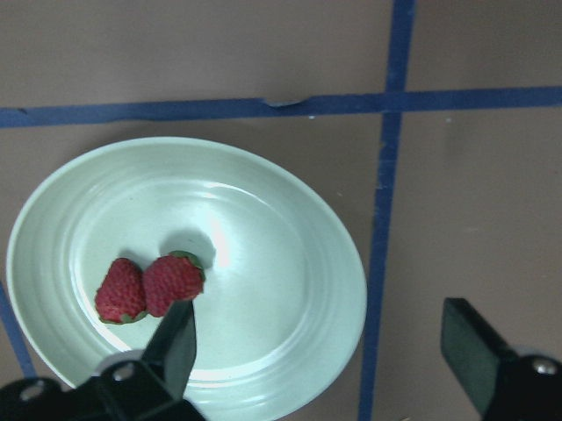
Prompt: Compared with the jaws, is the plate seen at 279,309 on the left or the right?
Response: left

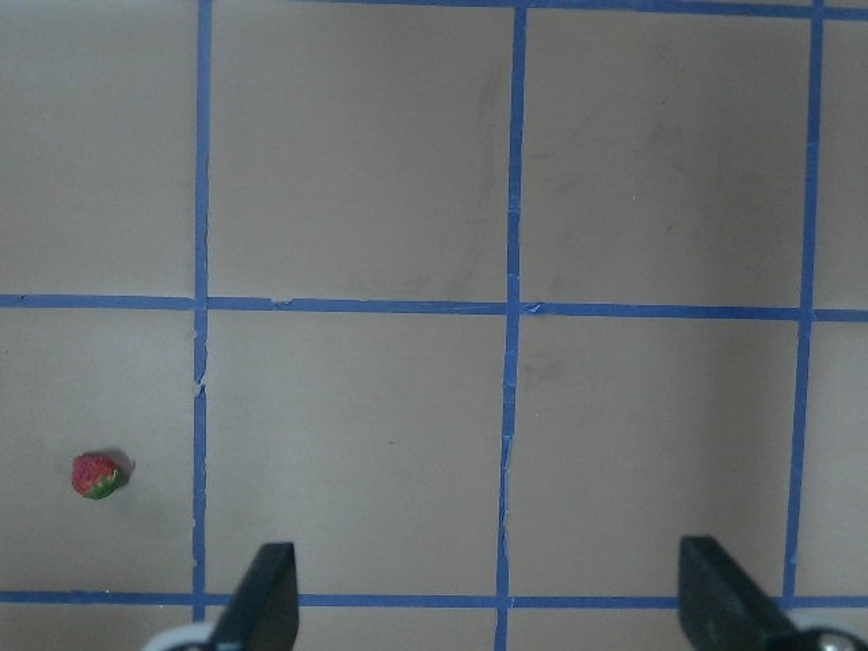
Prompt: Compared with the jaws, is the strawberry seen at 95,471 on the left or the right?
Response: left

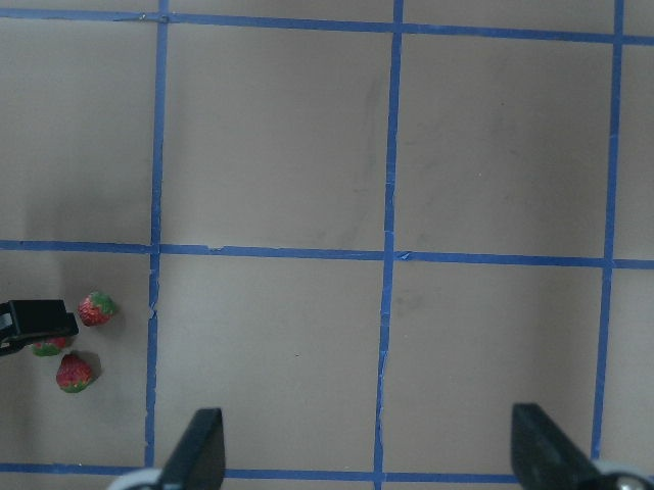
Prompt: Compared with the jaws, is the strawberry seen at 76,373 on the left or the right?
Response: left

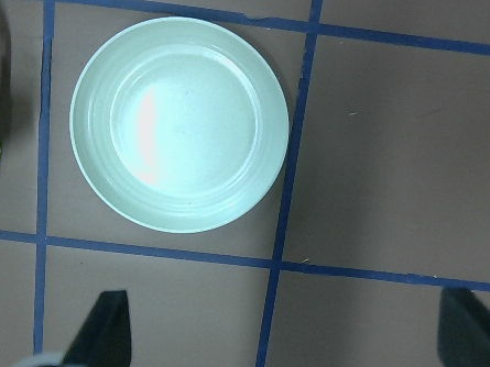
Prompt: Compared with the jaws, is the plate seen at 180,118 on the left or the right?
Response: left

